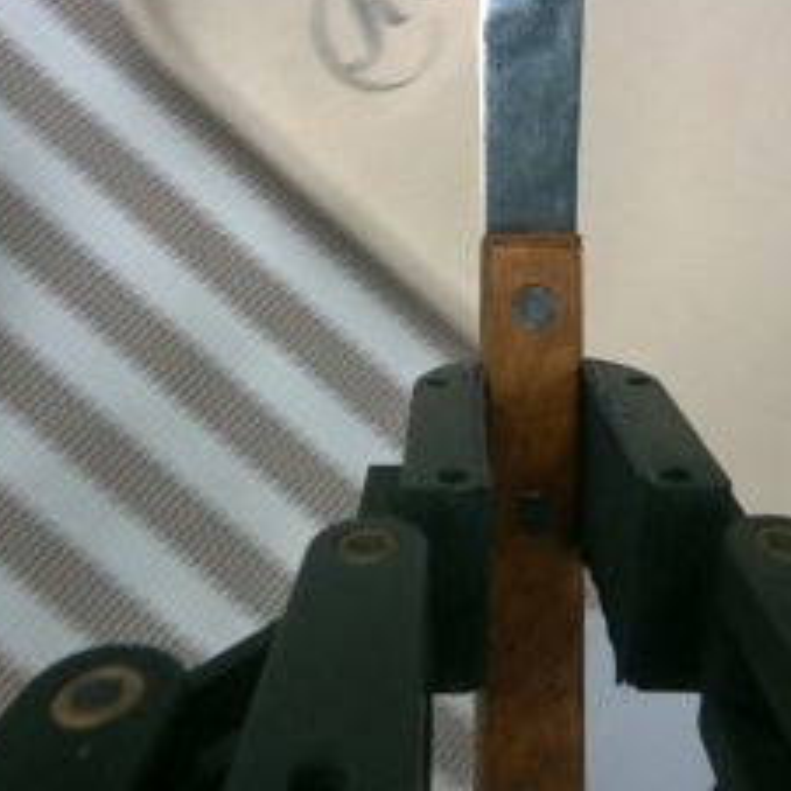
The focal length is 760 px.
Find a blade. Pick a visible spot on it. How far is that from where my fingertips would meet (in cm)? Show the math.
Where the fingertips would meet: pixel (534, 421), depth: about 11.4 cm
Blade: pixel (544, 134), depth: about 9.0 cm
Ahead = object depth - fingertip depth = 9.0 - 11.4 = -2.4 cm
Right of the fingertips: about -0.1 cm
Down from the fingertips: about -3.6 cm
Total distance = sqrt(ahead^2 + right^2 + down^2) = sqrt((-2.4)^2 + (-0.1)^2 + (-3.6)^2) = 4.3 cm
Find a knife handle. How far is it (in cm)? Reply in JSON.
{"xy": [526, 260], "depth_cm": 8.8}
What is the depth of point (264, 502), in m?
0.16
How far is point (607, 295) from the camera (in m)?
0.18
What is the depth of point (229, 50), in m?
0.17
